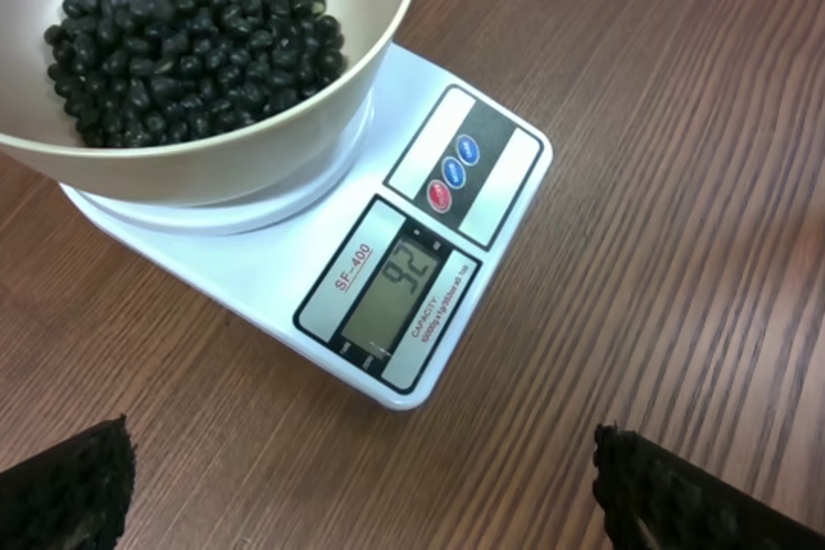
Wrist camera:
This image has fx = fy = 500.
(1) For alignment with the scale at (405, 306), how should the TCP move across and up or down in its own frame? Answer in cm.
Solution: right: 1.3 cm and down: 3.0 cm
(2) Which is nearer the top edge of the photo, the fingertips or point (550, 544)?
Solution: the fingertips
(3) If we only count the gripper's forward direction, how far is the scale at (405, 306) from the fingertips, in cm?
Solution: 11.0 cm
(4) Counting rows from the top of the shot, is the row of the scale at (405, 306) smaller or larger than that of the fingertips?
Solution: smaller
